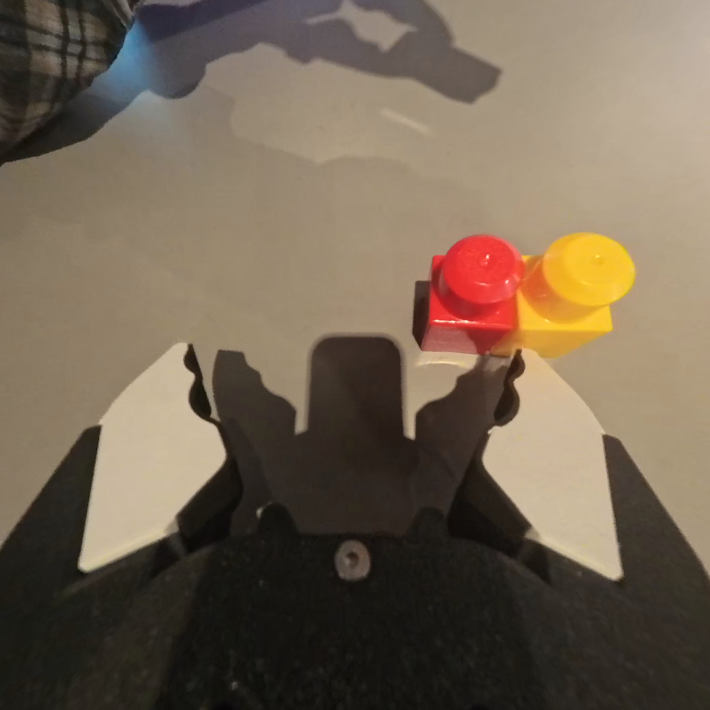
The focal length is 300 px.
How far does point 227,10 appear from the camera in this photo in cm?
24.8

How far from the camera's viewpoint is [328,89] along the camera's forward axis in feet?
0.69

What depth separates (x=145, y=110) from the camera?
229mm

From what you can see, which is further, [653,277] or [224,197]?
[224,197]

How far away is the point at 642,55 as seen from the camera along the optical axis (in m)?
0.18

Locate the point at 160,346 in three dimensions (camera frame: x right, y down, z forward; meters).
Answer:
(-0.113, -0.005, 0.173)

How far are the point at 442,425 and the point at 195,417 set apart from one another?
106 millimetres

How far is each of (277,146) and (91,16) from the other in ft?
0.42

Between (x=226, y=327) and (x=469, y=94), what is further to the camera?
(x=469, y=94)

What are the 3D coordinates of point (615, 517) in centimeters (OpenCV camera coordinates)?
(5.3, 3.3, 6.0)

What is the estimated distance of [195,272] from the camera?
0.18 meters

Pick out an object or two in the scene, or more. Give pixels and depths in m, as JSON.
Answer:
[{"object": "yellow one-stud plastic block", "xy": [568, 296], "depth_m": 0.096}, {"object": "red one-stud plastic block", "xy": [470, 299], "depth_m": 0.101}]

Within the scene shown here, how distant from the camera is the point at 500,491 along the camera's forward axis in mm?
64

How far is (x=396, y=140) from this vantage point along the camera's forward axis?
0.19 metres

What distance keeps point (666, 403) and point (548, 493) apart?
0.387 ft

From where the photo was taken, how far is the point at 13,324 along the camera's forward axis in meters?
0.19

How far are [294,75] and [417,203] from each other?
14.7 cm
